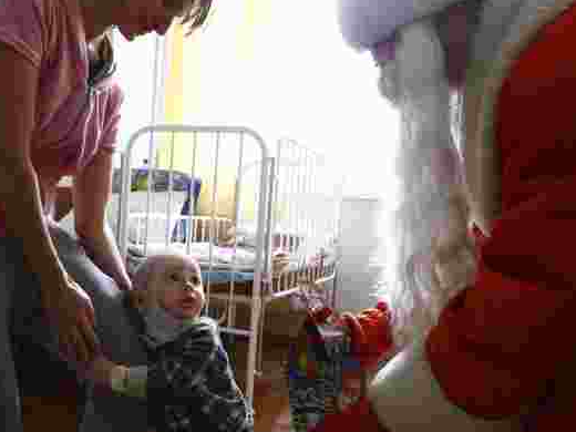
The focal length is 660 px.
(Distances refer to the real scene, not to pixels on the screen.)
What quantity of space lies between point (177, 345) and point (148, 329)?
0.07 meters

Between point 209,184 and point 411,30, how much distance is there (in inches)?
117

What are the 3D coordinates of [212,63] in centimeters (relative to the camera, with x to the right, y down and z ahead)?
(-42, -83, 370)

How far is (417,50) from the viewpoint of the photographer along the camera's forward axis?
2.11 feet

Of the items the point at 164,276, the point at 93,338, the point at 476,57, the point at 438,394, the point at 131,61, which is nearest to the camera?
the point at 438,394

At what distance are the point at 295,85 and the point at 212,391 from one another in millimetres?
2610

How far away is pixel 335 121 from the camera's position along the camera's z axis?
3592mm

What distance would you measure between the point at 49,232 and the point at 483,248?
842 mm

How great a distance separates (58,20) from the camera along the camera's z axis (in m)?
1.06

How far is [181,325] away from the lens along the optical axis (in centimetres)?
123

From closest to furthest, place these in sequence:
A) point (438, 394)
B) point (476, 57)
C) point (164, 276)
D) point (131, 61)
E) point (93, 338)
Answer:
point (438, 394) → point (476, 57) → point (93, 338) → point (164, 276) → point (131, 61)

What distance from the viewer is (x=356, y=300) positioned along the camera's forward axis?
3440 millimetres

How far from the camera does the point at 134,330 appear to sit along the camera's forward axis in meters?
1.22

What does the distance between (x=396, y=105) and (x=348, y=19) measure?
0.10 metres

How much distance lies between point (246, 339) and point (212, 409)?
2.09 meters

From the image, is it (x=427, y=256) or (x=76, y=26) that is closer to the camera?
(x=427, y=256)

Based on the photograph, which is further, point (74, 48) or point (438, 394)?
point (74, 48)

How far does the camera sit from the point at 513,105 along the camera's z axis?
0.56 meters

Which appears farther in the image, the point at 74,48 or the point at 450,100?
the point at 74,48

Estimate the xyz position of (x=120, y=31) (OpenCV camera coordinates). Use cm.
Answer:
(-30, -33, 122)

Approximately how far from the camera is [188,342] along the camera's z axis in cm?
120

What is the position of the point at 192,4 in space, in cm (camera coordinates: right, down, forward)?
(-17, -37, 118)

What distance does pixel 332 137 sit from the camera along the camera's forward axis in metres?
3.58
